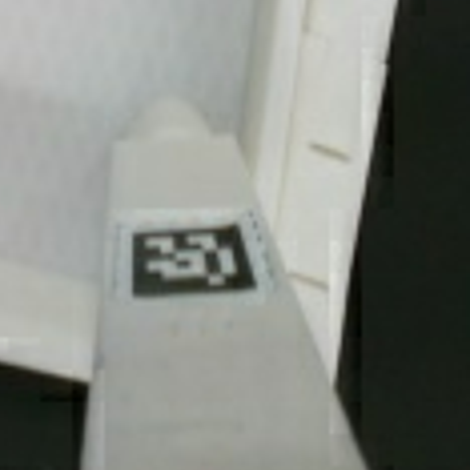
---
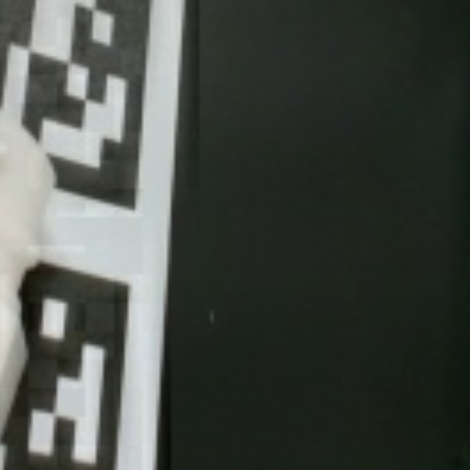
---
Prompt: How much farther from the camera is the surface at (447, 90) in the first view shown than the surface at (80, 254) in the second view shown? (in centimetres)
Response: 3.6

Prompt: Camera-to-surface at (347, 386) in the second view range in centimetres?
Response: 17.9

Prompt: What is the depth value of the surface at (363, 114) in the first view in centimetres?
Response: 16.6

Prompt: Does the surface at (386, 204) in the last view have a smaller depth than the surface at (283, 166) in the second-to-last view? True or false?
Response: false

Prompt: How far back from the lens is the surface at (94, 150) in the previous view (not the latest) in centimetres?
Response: 18.3

